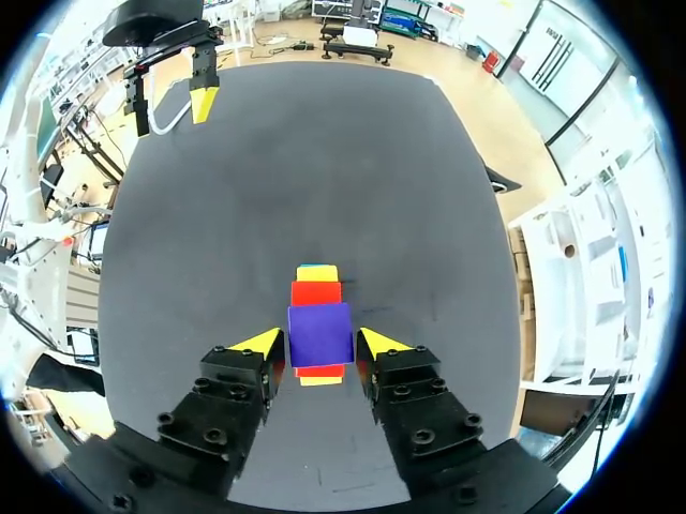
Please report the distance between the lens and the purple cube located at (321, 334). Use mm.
approx. 108 mm
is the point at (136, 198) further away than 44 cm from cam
no
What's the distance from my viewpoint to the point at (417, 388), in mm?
approx. 67 mm
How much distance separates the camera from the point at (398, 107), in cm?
approx. 35 cm
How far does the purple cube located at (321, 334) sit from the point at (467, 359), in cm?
approx. 25 cm
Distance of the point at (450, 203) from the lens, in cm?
approx. 30 cm
